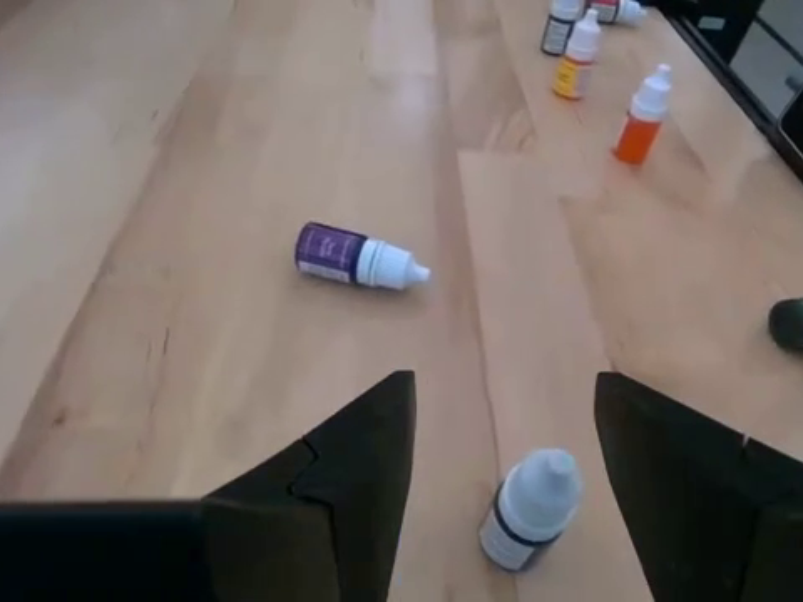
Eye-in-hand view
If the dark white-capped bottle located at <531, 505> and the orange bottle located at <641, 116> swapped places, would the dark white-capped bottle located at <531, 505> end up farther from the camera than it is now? yes
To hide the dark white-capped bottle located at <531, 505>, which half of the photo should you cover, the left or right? right
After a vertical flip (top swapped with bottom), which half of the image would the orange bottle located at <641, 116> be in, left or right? right
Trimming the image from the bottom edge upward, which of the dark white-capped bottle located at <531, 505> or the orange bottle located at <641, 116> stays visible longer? the orange bottle
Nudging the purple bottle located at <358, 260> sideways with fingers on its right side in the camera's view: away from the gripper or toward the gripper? away from the gripper
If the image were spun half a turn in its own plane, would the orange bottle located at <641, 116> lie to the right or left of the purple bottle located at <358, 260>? left
